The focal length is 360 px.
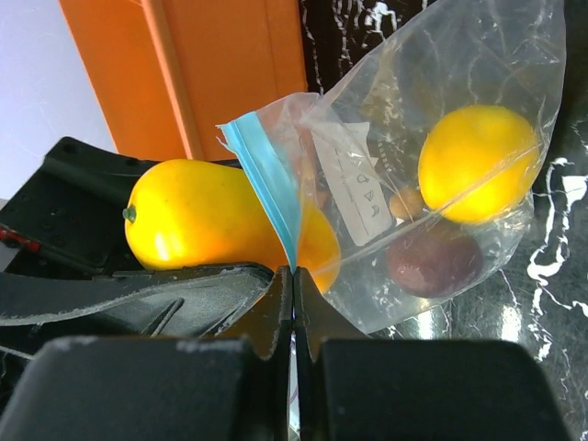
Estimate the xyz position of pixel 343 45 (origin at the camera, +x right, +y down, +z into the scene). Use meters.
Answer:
(0.043, -0.169, 0.339)

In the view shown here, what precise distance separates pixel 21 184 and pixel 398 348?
31.07 inches

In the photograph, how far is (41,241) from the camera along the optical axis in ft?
0.55

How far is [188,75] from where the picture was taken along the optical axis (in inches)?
10.78

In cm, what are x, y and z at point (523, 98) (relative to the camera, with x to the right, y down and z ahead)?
(15.1, -8.4, 23.8)

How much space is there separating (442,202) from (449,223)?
0.03 m

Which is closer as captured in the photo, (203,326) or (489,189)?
(203,326)

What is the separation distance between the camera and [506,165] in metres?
0.21

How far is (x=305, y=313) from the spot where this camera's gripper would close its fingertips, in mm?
58

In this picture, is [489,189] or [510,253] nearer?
[489,189]

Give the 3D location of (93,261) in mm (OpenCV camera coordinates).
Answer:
(-100, 18, 175)

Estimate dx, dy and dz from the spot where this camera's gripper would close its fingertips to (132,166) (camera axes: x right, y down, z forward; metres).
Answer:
(-0.088, -0.051, 0.045)

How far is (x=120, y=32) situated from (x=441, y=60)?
40.7 centimetres

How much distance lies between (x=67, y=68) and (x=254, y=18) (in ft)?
1.65

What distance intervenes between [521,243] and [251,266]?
24.4 cm

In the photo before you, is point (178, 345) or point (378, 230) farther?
point (378, 230)

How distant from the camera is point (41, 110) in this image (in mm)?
625

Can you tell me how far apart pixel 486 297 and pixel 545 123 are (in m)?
0.17

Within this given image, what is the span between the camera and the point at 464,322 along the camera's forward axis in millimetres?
368

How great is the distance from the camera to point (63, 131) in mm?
653

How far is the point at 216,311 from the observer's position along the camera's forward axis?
0.15 meters

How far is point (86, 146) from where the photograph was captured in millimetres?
194

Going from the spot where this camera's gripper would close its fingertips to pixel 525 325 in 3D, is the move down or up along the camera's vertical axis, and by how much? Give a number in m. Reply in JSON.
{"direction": "down", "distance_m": 0.070}

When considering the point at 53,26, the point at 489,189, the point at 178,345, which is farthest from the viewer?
the point at 53,26

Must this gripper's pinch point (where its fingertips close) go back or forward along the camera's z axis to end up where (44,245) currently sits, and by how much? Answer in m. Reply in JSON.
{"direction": "forward", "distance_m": 0.018}

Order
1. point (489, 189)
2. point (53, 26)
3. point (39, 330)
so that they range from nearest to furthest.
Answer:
point (39, 330)
point (489, 189)
point (53, 26)

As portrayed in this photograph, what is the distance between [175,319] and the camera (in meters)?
0.15
